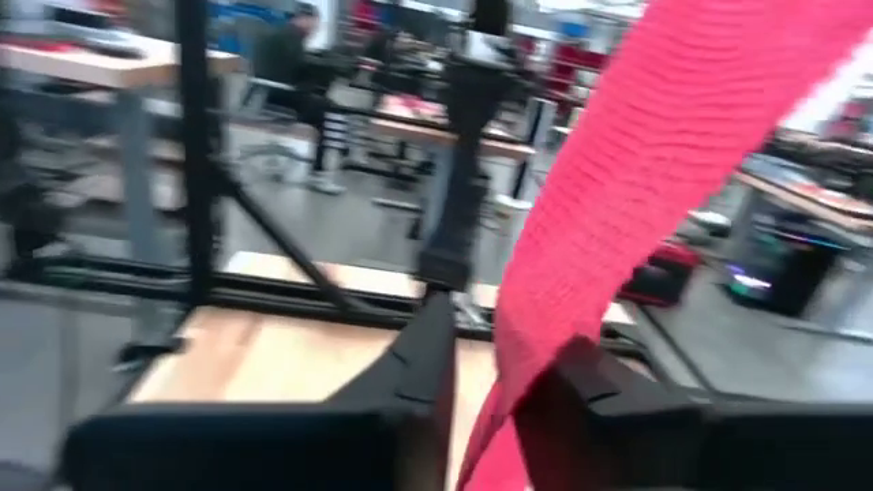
Q: I need the offset from my fingertips to the strip at (614, 177) along my own left/right, up/down and forward/back axes. Report lengths in cm.
A: Move 1.8 centimeters to the right, 4.1 centimeters up and 2.7 centimeters back.
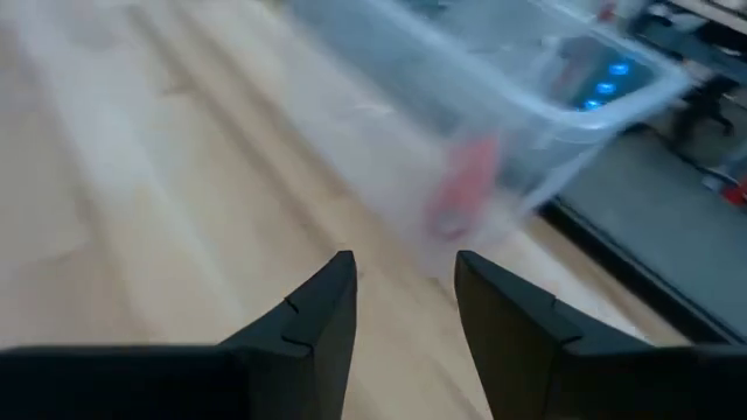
Q: I need the offset from my fingertips to the box at (502, 105) along my own left/right, up/down and forward/back axes. Report lengths in cm.
A: Move 4.8 centimeters to the right, 3.9 centimeters up and 8.2 centimeters forward.
